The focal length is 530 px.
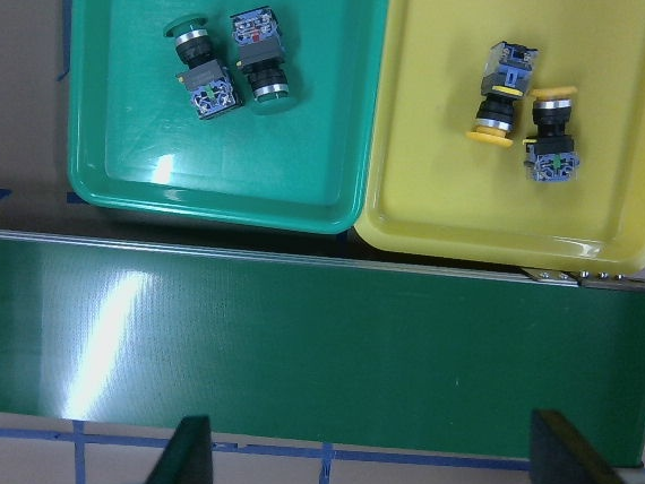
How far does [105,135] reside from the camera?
457 millimetres

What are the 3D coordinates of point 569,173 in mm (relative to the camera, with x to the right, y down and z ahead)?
(202, -56, 428)

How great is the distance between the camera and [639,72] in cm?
43.5

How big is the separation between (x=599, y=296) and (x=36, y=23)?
0.51m

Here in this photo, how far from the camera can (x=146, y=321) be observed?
0.42 metres

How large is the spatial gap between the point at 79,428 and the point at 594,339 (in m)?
0.47

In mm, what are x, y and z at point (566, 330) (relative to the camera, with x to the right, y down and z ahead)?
(192, 70, 412)

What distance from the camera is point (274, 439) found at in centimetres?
51.4

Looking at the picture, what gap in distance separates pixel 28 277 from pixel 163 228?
113 mm

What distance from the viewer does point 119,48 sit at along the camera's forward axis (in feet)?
1.46

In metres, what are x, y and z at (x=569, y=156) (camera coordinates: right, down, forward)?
(0.201, -0.069, 0.424)

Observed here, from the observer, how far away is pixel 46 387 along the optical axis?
0.43 meters

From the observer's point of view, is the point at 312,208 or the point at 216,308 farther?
the point at 312,208

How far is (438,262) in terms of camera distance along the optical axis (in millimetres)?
459

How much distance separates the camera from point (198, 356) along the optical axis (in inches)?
16.80

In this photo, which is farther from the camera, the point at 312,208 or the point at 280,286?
the point at 312,208

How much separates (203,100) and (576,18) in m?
0.31

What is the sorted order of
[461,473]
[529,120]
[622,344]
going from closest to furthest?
[622,344] → [529,120] → [461,473]

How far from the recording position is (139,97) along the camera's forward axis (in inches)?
17.83

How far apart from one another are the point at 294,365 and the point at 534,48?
32.9 centimetres

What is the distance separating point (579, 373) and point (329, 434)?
207 mm

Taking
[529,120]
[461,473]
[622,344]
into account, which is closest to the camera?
[622,344]
